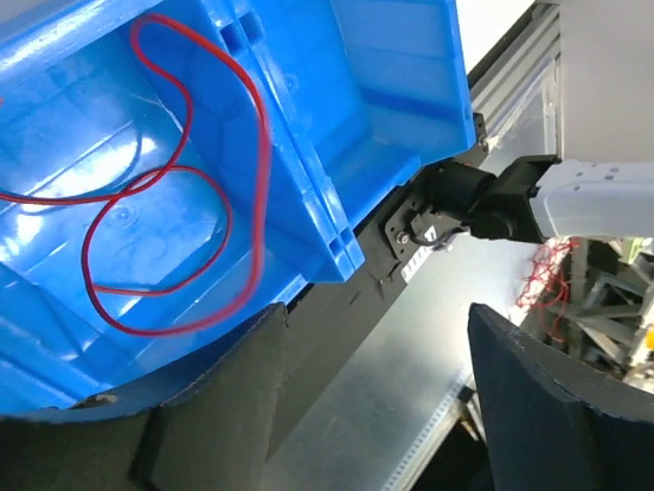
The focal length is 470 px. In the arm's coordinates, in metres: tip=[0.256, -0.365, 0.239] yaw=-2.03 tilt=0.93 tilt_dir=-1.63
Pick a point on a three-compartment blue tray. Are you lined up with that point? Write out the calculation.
Three-compartment blue tray: pixel (351, 55)
Where the gripper would land if lowered straight down: (87, 159)
Error right in the picture ~ 0.212 m
Error up in the picture ~ 0.032 m
Picture right, in the arm's axes = (cos(yaw), sin(yaw)) = (cos(-2.03), sin(-2.03)) = (-0.443, -0.896)
Picture up, in the arm's axes = (-sin(yaw), cos(yaw)) = (0.896, -0.443)
Move = error right * picture right + error up * picture up = 0.212 * (-0.443, -0.896) + 0.032 * (0.896, -0.443) = (-0.065, -0.204) m
Goal = tip + move = (0.256, -0.365) + (-0.065, -0.204) = (0.191, -0.569) m
Length of the move = sqrt((-0.065)**2 + (-0.204)**2) = 0.214 m
Lined up (within 0.02 m)? 0.214 >= 0.02, so no
